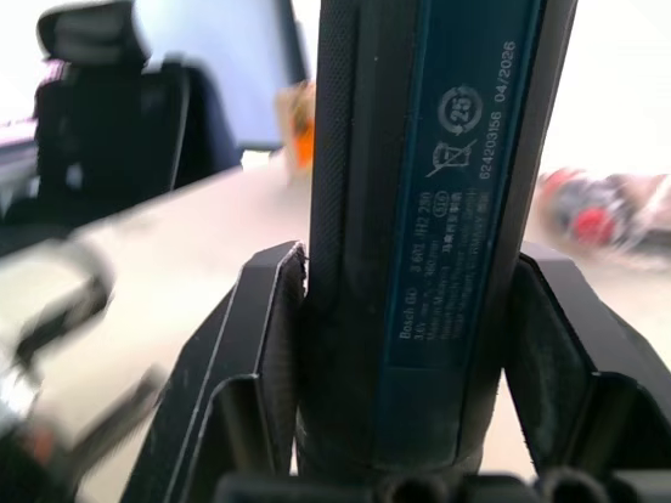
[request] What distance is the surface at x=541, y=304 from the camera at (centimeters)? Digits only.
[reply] 6.9
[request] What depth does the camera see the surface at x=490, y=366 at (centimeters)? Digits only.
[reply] 8.0
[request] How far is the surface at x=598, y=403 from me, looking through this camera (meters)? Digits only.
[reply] 0.060
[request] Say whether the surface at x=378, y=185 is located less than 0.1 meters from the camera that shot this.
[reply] Yes
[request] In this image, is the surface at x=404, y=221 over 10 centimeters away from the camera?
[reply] No
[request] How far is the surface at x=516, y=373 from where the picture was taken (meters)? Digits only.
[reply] 0.080
